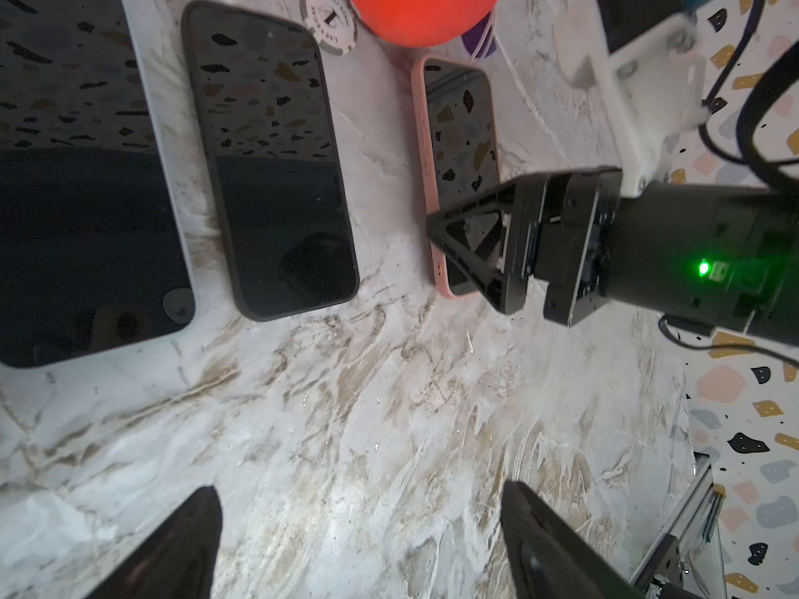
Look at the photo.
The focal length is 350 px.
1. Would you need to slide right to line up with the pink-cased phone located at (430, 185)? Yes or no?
yes
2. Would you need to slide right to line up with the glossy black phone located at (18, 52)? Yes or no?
no
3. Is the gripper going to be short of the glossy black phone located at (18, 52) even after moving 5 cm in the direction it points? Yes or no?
yes
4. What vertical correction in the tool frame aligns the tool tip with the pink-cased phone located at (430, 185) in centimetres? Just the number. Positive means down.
-4.7
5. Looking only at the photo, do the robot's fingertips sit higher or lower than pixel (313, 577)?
higher
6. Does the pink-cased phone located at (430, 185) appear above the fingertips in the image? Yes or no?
yes
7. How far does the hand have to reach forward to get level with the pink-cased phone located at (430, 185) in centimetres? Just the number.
19.2
